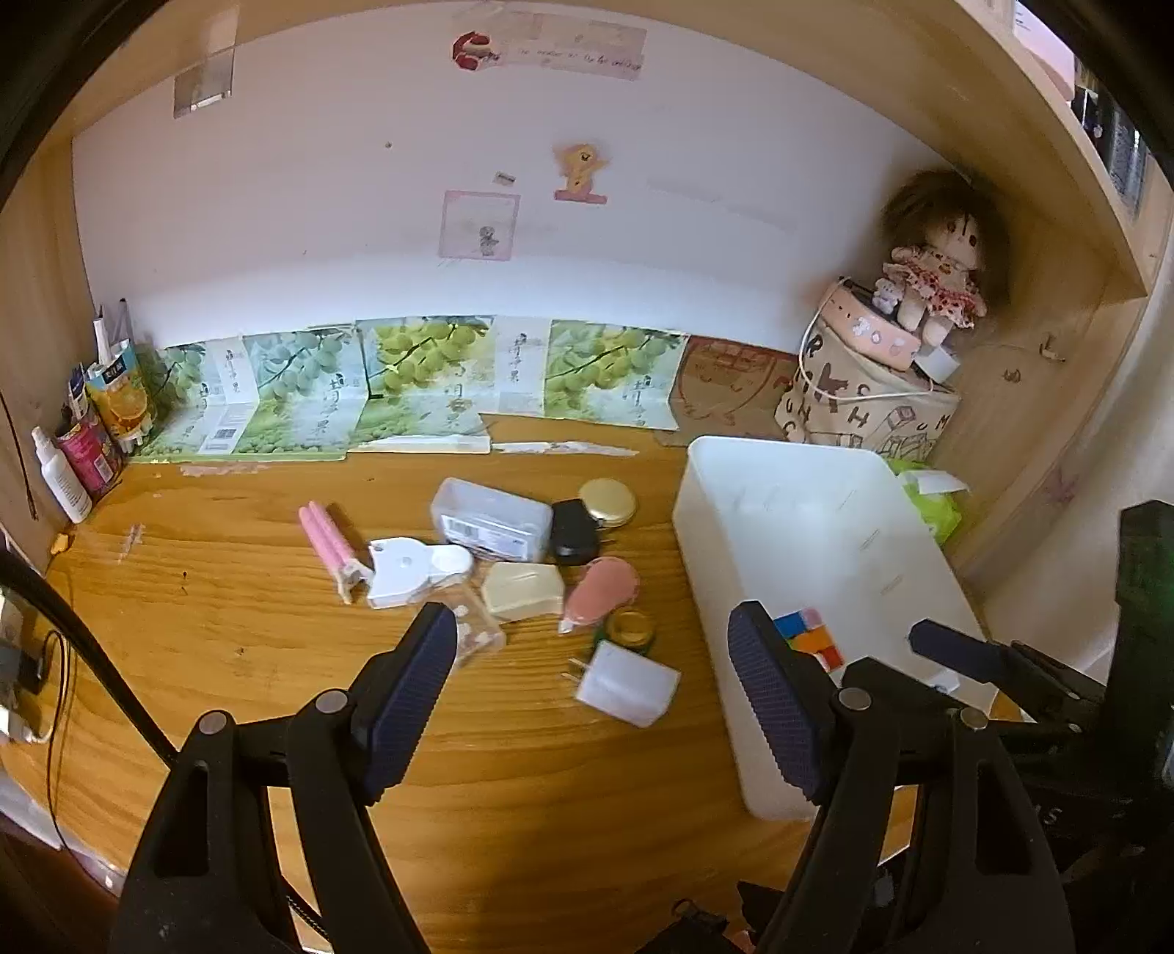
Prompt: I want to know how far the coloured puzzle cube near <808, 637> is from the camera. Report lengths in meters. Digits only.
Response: 0.285

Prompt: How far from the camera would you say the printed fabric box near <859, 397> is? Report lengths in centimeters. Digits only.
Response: 39.9

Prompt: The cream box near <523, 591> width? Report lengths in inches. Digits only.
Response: 1.6

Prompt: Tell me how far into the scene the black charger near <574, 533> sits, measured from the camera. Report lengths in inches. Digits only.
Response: 14.3

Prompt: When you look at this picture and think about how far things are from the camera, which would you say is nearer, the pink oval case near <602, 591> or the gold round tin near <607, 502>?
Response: pink oval case

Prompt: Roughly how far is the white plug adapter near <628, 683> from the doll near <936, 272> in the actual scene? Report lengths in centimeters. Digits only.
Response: 50.5

